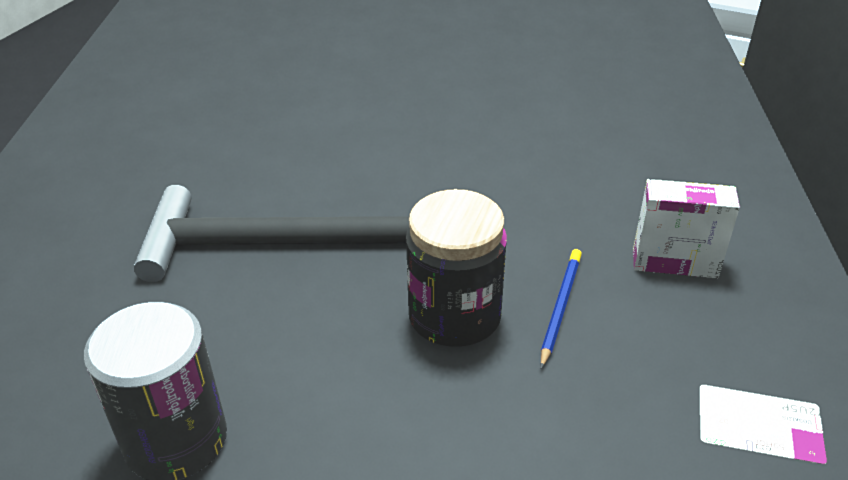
- whats closer to the camera the card near (761, 424) or the box near (684, 228)
- The card.
- Find the depth of the pencil near (560, 306). No need to be exact.
- 27 inches.
- How far does the can near (157, 390) lie from the point of view of this shot? No need to be exact.
- 20 inches.
- Quick one: depth of the point at (401, 242)? No need to be exact.
- 30 inches.
- What is the depth value of the point at (650, 228)? No need to be exact.
- 28 inches.
- Estimate how far from the lens the point at (173, 401) is. No need to be exact.
- 21 inches.
